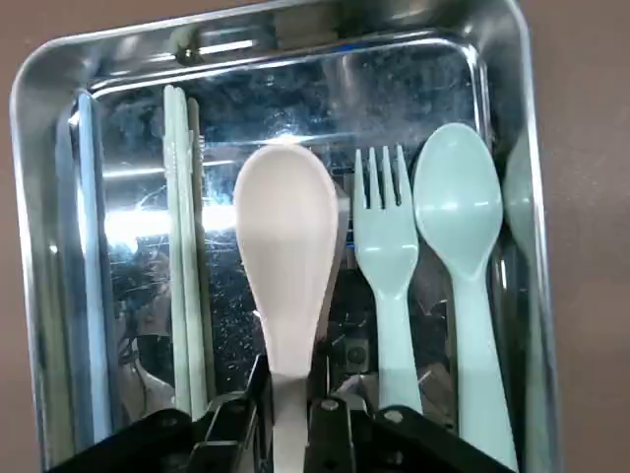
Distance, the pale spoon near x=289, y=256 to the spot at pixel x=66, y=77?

13.0 cm.

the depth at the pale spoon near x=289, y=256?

13.6 cm.

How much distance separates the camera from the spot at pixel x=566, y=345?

14.9 cm.

